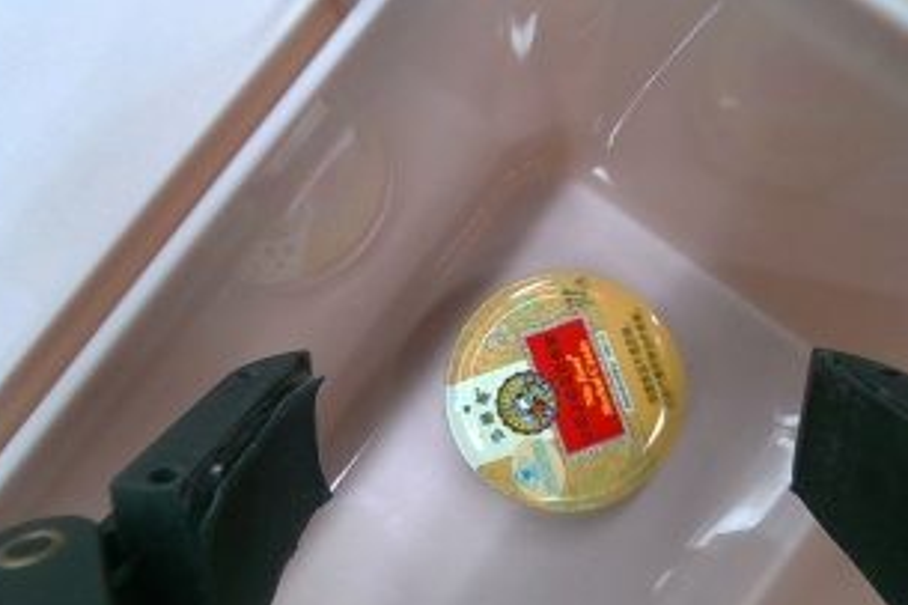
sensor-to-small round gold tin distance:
18.5cm
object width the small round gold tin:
6.7cm
